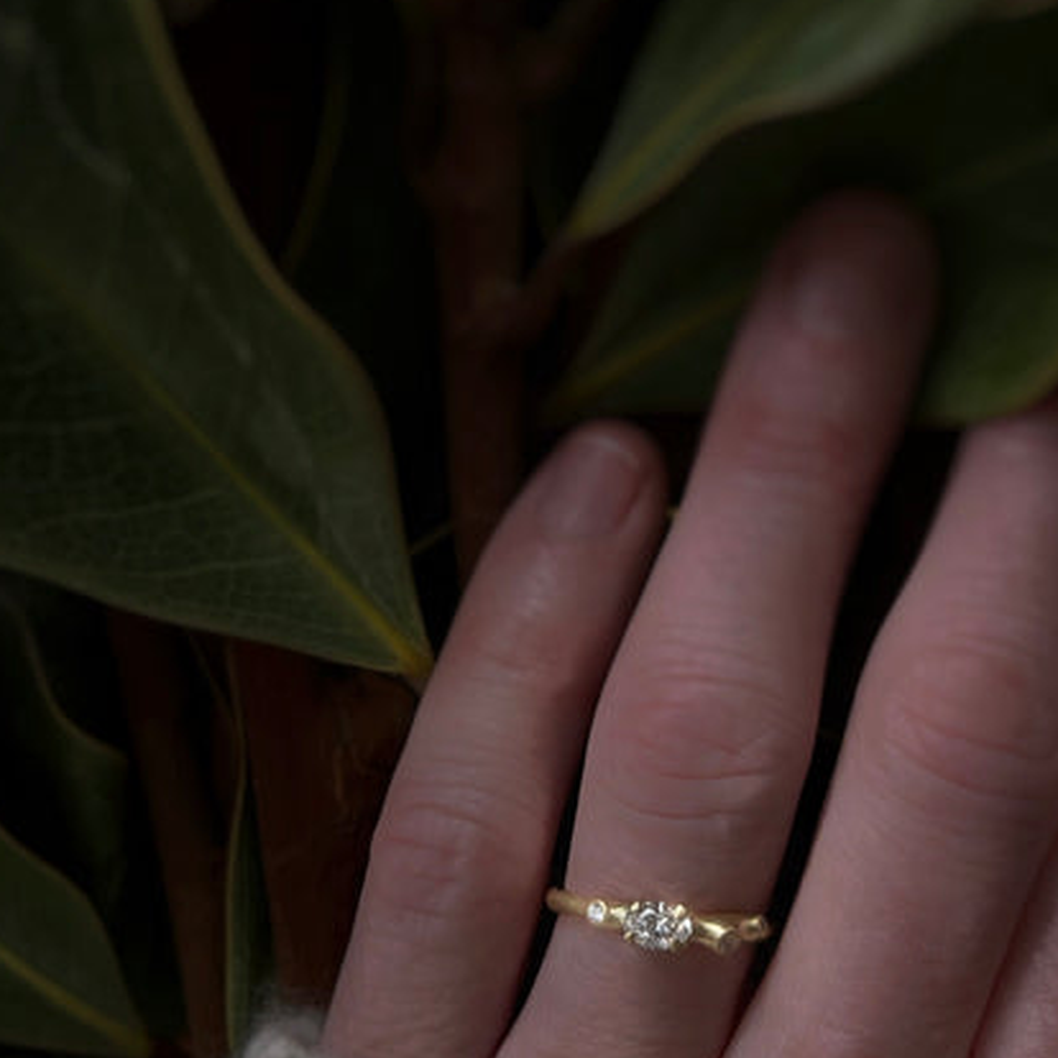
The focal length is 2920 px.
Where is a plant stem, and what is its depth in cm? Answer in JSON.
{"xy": [479, 157], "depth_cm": 26.3}
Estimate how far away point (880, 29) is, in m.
0.245
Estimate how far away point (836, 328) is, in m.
0.264
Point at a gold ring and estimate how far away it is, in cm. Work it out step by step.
Location: (660, 921)
Edge pixels: (545, 903), (762, 939)
Apparent size = √((762 − 545)² + (939 − 903)²) = 220 px
Actual size ≈ 2.0 cm
Distance from the camera = focal length × actual size ÷ apparent size = 2920 × 2.0 ÷ 220 = 26.5 cm
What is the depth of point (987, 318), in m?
0.264
